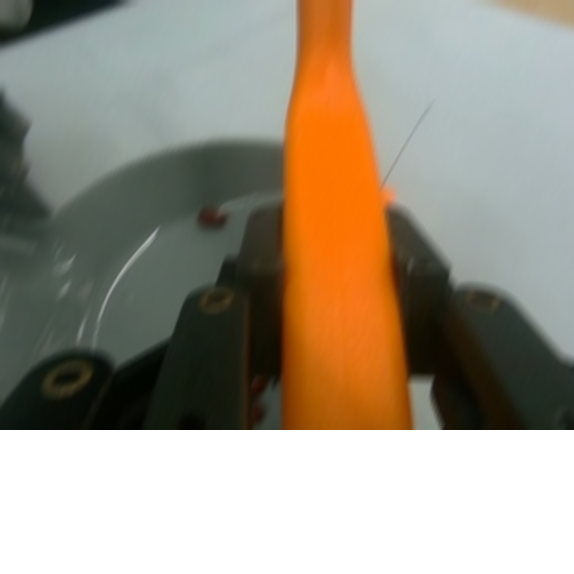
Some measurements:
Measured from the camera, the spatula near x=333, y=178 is 94 millimeters away.
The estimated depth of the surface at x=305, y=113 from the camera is 110 millimeters.
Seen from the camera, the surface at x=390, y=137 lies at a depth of 248 millimeters.
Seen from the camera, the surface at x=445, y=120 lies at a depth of 253 millimeters.
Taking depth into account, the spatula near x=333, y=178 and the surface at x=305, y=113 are 25 millimeters apart.
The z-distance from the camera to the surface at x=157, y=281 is 200 millimeters.
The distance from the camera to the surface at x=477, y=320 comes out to 65 millimeters.
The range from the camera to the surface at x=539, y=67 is 278 millimeters.
